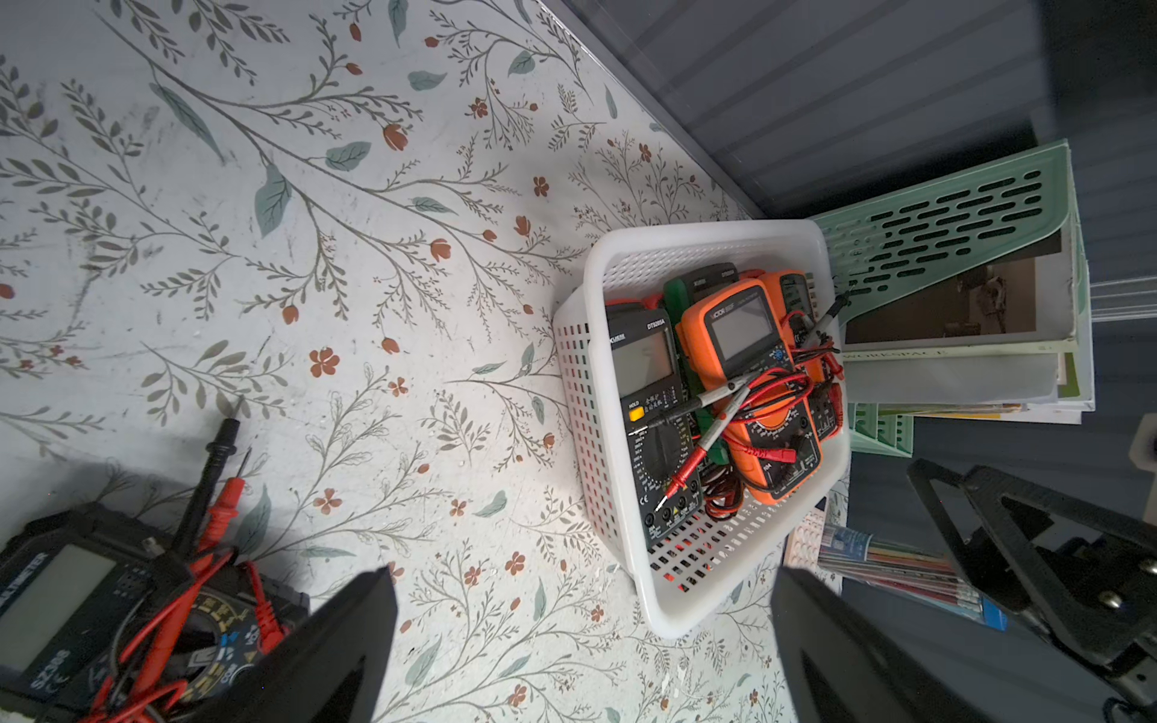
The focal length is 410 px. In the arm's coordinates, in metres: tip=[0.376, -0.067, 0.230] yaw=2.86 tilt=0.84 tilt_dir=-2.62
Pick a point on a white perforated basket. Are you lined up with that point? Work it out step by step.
White perforated basket: at (575, 406)
Spot straight below the gripper: (378, 471)
Error right in the picture ≈ 0.140 m
Error up in the picture ≈ 0.038 m
Picture right, in the arm's axes = (cos(yaw), sin(yaw)) = (cos(2.86), sin(2.86)) = (-0.961, 0.278)
Picture up, in the arm's axes = (-sin(yaw), cos(yaw)) = (-0.278, -0.961)
Move = error right · picture right + error up · picture up = 0.140 · (-0.961, 0.278) + 0.038 · (-0.278, -0.961) = (-0.145, 0.002) m
Goal = tip + move = (0.376, -0.067) + (-0.145, 0.002) = (0.231, -0.065) m
Length of the move = √((-0.145)² + 0.002²) = 0.145 m
Lined up (within 0.02 m)? 0.145 ≥ 0.02, so no
